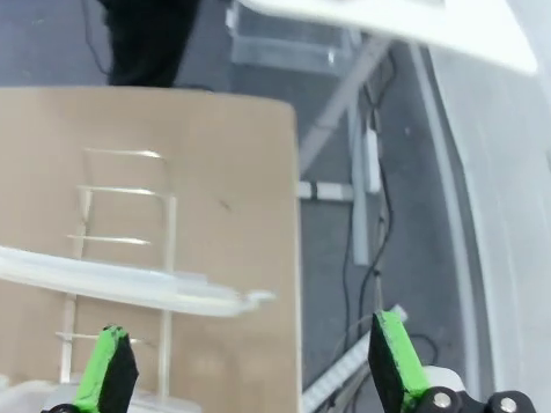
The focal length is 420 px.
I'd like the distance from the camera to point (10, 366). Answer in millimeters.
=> 318 millimeters.
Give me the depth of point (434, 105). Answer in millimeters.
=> 1972 millimeters.
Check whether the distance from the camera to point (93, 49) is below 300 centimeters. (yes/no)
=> Yes.
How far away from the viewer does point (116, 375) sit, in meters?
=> 0.108 meters.
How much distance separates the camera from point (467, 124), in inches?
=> 69.1 inches.
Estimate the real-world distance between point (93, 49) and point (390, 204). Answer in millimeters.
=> 1476 millimeters.
